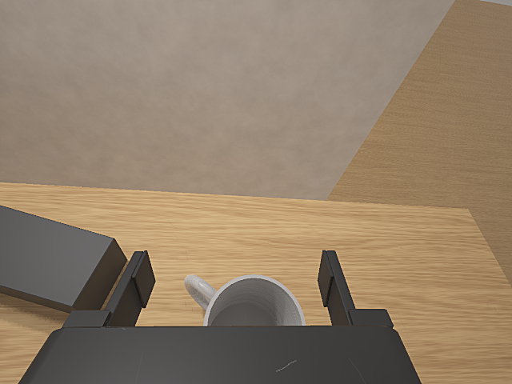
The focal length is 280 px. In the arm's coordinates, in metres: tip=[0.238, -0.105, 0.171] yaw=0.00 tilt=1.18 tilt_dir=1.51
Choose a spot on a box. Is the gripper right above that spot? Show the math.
Box: pixel (56, 262)
Where the gripper would land if it went straight down: (220, 325)
Offset right in the image ≈ -0.150 m
Offset up in the image ≈ 0.039 m
Image right, in the arm's axes = (cos(yaw), sin(yaw)) = (cos(0.00), sin(0.00)) = (1.000, 0.000)
Image up, in the arm's axes = (-sin(yaw), cos(yaw)) = (0.000, 1.000)
Move = offset right * image right + offset up * image up = -0.150 * (1.000, 0.000) + 0.039 * (0.000, 1.000) = (-0.150, 0.039) m
Target = tip + move = (0.238, -0.105) + (-0.150, 0.039) = (0.088, -0.066) m
Length of the move = sqrt((-0.150)^2 + 0.039^2) = 0.155 m
Lined up (within 0.02 m)? 0.155 >= 0.02, so no
